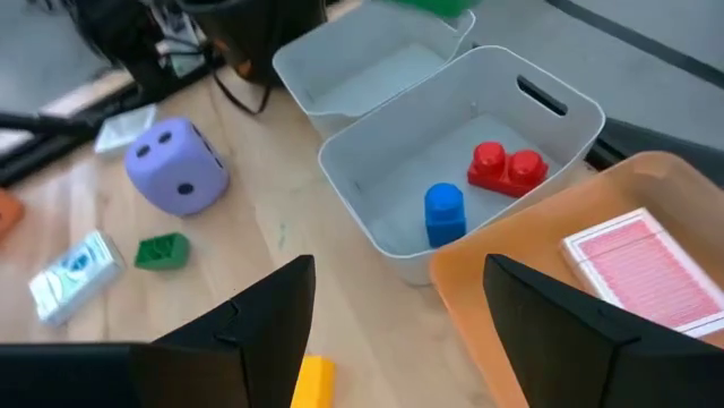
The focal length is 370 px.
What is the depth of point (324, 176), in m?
0.410
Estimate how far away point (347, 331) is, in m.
0.311
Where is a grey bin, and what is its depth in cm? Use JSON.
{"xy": [436, 153], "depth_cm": 38.2}
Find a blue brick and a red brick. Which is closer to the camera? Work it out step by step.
Blue brick: at (445, 213), depth ≈ 28.7 cm
Red brick: at (506, 167), depth ≈ 32.5 cm
Comparison: 28.7 < 32.5
Closer: blue brick
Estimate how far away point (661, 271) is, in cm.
25.2
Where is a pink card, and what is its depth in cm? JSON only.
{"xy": [639, 269], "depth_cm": 25.7}
